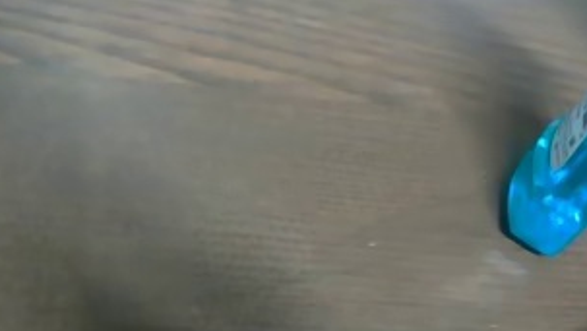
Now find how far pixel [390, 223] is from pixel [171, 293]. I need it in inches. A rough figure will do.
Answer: Around 4 inches
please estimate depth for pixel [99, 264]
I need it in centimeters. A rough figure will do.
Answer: Around 22 centimeters
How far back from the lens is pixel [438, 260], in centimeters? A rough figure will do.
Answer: Around 26 centimeters
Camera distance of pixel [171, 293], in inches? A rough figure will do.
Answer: Around 9 inches
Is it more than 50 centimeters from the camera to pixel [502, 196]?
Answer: No
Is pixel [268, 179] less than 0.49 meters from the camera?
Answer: Yes
